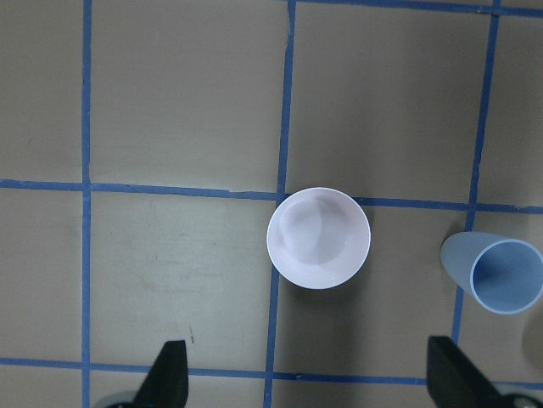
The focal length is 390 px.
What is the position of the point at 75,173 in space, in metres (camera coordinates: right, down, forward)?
(-0.246, -0.036, 0.484)

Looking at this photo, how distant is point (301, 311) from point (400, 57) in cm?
33.7

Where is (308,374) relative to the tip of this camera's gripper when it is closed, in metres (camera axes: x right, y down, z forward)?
(0.032, 0.170, 0.363)

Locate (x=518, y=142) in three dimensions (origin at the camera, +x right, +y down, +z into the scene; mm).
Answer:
(299, -75, 481)

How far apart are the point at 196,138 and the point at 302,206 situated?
0.154 metres

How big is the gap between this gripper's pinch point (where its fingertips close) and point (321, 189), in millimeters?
328

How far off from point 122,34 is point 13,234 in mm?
284

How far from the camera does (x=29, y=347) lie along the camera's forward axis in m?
0.516

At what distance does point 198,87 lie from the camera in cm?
47.0

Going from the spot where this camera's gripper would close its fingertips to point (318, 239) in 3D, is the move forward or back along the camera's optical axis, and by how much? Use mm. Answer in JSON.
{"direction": "forward", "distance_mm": 336}

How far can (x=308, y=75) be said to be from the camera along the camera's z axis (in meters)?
0.469

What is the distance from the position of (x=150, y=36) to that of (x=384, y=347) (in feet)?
1.601

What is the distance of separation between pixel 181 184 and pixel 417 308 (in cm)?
34.2

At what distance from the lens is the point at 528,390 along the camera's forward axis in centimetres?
52.9

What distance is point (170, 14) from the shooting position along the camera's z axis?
45.8 centimetres

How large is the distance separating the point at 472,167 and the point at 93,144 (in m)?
0.466

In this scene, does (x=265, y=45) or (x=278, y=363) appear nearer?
(x=265, y=45)

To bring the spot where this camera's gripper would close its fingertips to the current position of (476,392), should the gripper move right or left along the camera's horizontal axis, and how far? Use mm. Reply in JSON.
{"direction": "right", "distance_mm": 45}

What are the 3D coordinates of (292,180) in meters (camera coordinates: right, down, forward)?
(0.021, -0.028, 0.487)

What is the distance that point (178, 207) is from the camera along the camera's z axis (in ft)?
1.611

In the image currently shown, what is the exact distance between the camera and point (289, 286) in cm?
50.7

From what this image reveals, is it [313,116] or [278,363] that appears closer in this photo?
[313,116]

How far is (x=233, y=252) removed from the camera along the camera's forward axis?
500 mm

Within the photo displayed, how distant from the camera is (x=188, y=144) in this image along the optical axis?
48.0 centimetres
